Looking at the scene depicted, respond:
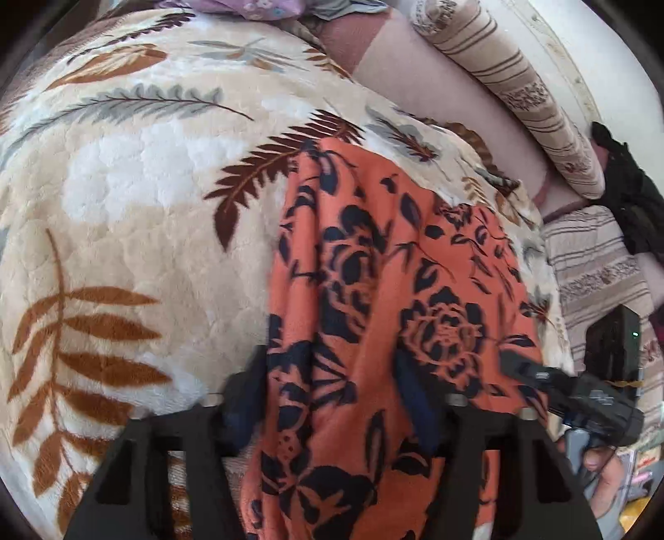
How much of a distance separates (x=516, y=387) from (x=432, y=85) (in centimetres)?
53.2

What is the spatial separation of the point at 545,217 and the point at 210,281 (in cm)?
91.9

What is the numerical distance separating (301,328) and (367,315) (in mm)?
28

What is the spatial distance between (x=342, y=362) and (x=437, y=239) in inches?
4.30

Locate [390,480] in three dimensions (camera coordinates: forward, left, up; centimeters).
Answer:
(8.8, -2.7, -8.8)

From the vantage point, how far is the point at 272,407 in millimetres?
90

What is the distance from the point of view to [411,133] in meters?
0.333

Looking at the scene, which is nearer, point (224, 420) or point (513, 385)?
point (224, 420)

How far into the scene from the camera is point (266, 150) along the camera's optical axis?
0.166 m

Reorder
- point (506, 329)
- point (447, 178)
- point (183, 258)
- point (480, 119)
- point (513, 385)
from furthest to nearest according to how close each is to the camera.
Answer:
point (480, 119)
point (447, 178)
point (506, 329)
point (513, 385)
point (183, 258)

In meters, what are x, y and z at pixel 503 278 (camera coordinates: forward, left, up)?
(0.181, -0.146, 0.006)

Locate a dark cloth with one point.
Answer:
(631, 195)

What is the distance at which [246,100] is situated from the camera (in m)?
0.174

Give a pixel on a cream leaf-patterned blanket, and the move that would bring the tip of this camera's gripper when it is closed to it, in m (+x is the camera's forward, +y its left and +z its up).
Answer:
(124,187), offset (-0.029, 0.117, 0.091)

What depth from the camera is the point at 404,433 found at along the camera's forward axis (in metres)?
0.096

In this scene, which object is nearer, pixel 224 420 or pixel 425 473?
pixel 224 420

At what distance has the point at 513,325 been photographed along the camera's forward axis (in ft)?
0.536

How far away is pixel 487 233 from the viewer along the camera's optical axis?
199 millimetres

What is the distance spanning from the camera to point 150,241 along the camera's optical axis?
10.3 cm
